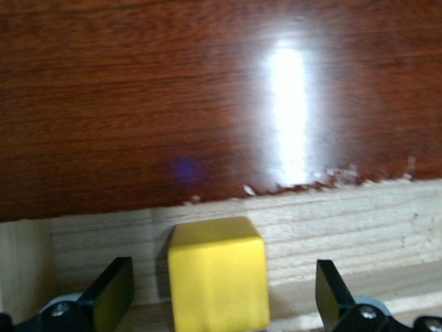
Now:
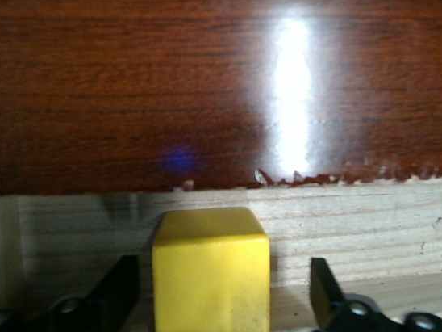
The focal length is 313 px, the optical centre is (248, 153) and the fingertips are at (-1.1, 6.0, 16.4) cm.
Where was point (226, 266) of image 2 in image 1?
[229, 265]
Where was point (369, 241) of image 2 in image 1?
[354, 239]
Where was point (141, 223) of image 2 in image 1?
[155, 235]
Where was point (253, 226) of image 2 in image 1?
[250, 231]
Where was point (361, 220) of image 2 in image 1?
[346, 220]
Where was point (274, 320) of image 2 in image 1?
[274, 311]
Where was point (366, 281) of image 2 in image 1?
[355, 275]
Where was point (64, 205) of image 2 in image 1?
[89, 224]
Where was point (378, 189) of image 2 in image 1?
[359, 192]
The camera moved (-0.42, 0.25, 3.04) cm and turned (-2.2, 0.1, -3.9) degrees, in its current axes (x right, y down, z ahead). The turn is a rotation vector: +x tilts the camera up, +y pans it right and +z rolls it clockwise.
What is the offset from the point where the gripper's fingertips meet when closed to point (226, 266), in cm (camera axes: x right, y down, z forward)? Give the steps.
Same point in image 1: (229, 265)
Lens distortion: small
Corrected for the turn = (229, 265) rotated by (2.2, -0.1, 3.9) degrees = (222, 250)
Parallax in y = 250 − 266 = -16 px
Pixels from centre = 250 − 153 = 97 px
Depth = (focal length × move down − pixels from centre × move ahead) / parallax = (313 × 0.25 − 97 × 3.04) / (-16) = (78.25 − 294.88) / (-16) = -216.63 / (-16) = 13.5 cm
Right of the camera = (x − centre x) × depth / focal length = (226 − 248) × 13.5 / 313 = -0.9 cm
Down from the camera = (y − centre y) × depth / focal length = (266 − 153) × 13.5 / 313 = 4.9 cm
From the fingertips = (right, down, depth) − fingertips = (-0.9, 4.9, 13.5) − (-1.1, 6.0, 16.4) = (0.2, -1.1, -2.9) cm
If I closed now, would that point be between the fingertips? maybe
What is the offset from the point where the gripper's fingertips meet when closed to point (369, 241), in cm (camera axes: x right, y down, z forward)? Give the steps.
Same point in image 1: (354, 239)
Lens distortion: small
Corrected for the turn = (354, 239) rotated by (2.2, -0.1, 3.9) degrees = (347, 233)
Parallax in x = 347 − 369 = -22 px
Pixels from centre = 347 − 248 = 99 px
Depth = (focal length × move right − pixels from centre × move ahead) / parallax = (313 × (-0.42) − 99 × 3.04) / (-22) = (-131.46 − 300.96) / (-22) = -432.42 / (-22) = 19.7 cm
Right of the camera = (x − centre x) × depth / focal length = (369 − 248) × 19.7 / 313 = 7.6 cm
Down from the camera = (y − centre y) × depth / focal length = (241 − 153) × 19.7 / 313 = 5.5 cm
From the fingertips = (right, down, depth) − fingertips = (7.6, 5.5, 19.7) − (-1.1, 6.0, 16.4) = (8.7, -0.5, 3.3) cm
If I closed now, would that point be between the fingertips? no
